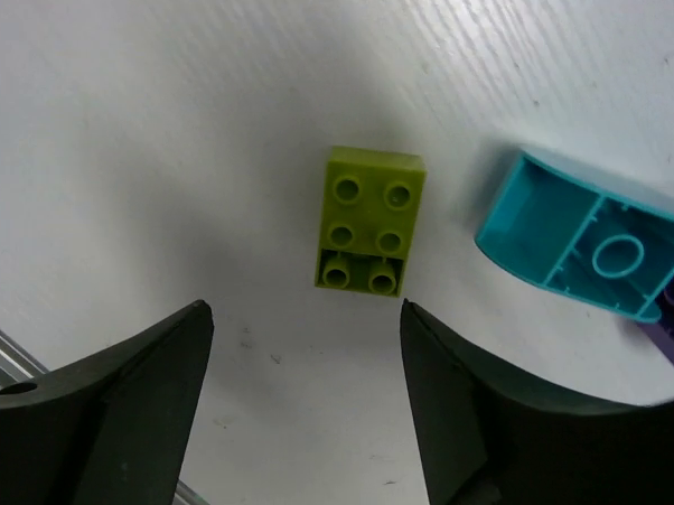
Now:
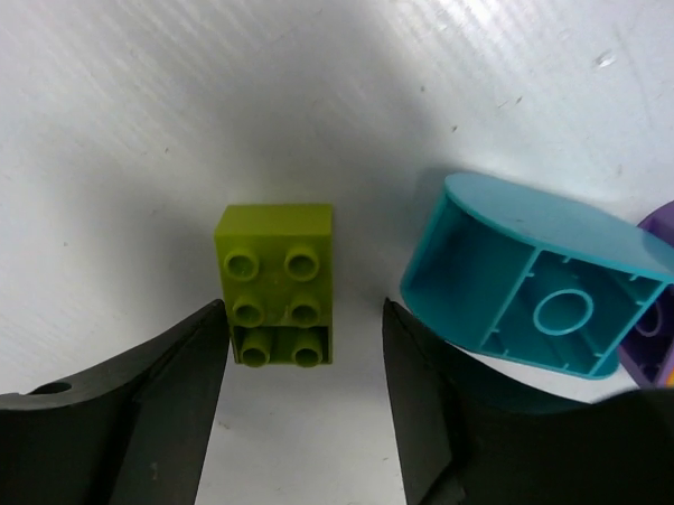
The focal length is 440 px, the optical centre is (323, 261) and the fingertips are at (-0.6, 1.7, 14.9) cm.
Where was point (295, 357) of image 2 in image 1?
[371, 283]
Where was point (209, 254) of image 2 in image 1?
[304, 189]
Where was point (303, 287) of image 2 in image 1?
[395, 217]
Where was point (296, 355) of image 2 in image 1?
[372, 281]
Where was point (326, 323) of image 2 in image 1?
[402, 256]
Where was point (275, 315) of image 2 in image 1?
[365, 240]
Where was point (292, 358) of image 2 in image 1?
[369, 284]
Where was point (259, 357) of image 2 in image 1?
[340, 278]
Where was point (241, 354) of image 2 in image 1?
[323, 275]
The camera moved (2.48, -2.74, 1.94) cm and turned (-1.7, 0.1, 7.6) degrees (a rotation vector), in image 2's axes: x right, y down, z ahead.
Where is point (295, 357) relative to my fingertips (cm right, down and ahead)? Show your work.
Same point in image 1: (371, 283)
Lens distortion: small
Without the rotation = (371, 283) rotated by (1.7, -0.1, -7.6) degrees = (372, 263)
Shift in y = 263 − 357 = -94 px
Pixels from centre = 263 − 261 = 2 px
Depth = (focal length × move down − pixels from centre × move ahead) / shift = (440 × (-2.74) − 2 × 1.94) / (-94) = (-1205.6 − 3.88) / (-94) = -1209.48 / (-94) = 12.9 cm
Right of the camera = (x − centre x) × depth / focal length = (295 − 323) × 12.9 / 440 = -0.8 cm
Down from the camera = (y − centre y) × depth / focal length = (357 − 261) × 12.9 / 440 = 2.8 cm
Offset = (right, down, depth) − fingertips = (-0.8, 2.8, 12.9) − (-0.6, 1.7, 14.9) = (-0.2, 1.1, -2.0) cm
Between the fingers? yes
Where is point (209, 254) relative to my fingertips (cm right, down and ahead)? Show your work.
Same point in image 1: (304, 189)
Lens distortion: small
Without the rotation = (304, 189) rotated by (1.7, -0.1, -7.6) degrees = (293, 179)
Shift in x = 293 − 209 = 84 px
Pixels from centre = 293 − 323 = -30 px
Depth = (focal length × move right − pixels from centre × move ahead) / shift = (440 × 2.48 − (-30) × 1.94) / 84 = (1091.2 − (-58.2)) / 84 = 1149.4 / 84 = 13.7 cm
Right of the camera = (x − centre x) × depth / focal length = (209 − 323) × 13.7 / 440 = -3.5 cm
Down from the camera = (y − centre y) × depth / focal length = (254 − 261) × 13.7 / 440 = -0.2 cm
Offset = (right, down, depth) − fingertips = (-3.5, -0.2, 13.7) − (-0.6, 1.7, 14.9) = (-2.9, -1.9, -1.2) cm
Between the fingers? no
